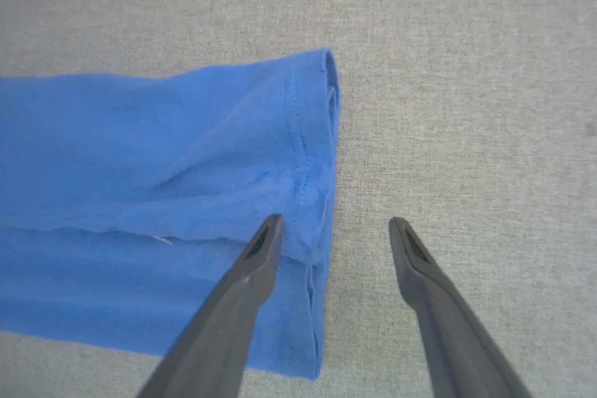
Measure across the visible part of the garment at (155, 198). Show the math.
Real span ≈ 13.8 cm
Edge pixels: (155, 79), (155, 354)
Span in the image = 354 − 79 = 275 px
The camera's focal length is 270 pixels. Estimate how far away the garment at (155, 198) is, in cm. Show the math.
Depth = focal length × real span / span in the image = 270 × 13.8 / 275 = 13.5 cm
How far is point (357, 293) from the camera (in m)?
0.127
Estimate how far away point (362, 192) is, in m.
0.131
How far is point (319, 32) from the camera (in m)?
0.138
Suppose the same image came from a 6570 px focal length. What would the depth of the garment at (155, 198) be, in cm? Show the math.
Depth = focal length × real span / span in the image = 6570 × 13.8 / 275 = 329.7 cm
